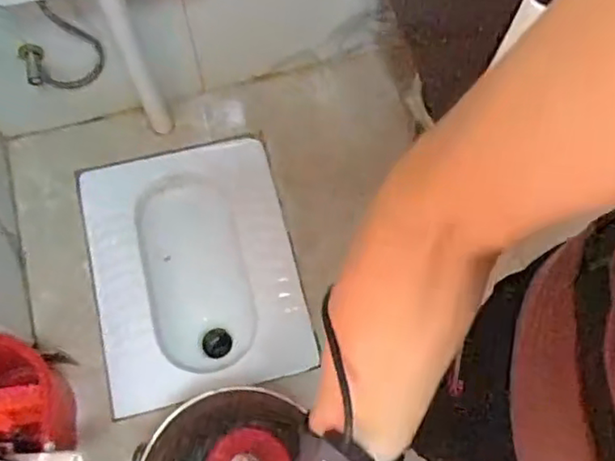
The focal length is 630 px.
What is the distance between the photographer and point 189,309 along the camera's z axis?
1.430 meters

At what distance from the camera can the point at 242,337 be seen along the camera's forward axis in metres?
1.465

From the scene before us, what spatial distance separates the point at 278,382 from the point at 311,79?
0.677 meters

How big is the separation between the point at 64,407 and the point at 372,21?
3.309 ft

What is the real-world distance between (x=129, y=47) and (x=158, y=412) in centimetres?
71.9

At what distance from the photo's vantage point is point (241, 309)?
1.475 m

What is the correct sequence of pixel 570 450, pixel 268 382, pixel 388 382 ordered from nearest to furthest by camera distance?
pixel 570 450 → pixel 388 382 → pixel 268 382

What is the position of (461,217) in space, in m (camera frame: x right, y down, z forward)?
(0.073, -0.006, 0.301)

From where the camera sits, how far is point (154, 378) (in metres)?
1.285

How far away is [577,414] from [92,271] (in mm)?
1164

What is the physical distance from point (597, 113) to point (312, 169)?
1.222 meters

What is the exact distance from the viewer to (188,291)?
143.9cm

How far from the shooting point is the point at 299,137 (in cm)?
144.5

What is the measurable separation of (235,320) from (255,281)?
0.159m

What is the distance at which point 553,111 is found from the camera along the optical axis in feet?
0.783

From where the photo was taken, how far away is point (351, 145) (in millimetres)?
1471

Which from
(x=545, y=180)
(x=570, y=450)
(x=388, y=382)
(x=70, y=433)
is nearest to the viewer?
(x=545, y=180)

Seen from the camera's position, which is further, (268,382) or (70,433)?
(268,382)

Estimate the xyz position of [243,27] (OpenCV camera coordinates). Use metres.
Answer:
(-0.131, -0.416, 1.295)

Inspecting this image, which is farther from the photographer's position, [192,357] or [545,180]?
[192,357]

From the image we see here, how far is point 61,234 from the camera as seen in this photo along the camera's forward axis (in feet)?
4.303

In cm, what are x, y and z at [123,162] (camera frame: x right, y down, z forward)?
(-40.5, -15.1, 138.8)

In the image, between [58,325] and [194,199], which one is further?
[194,199]
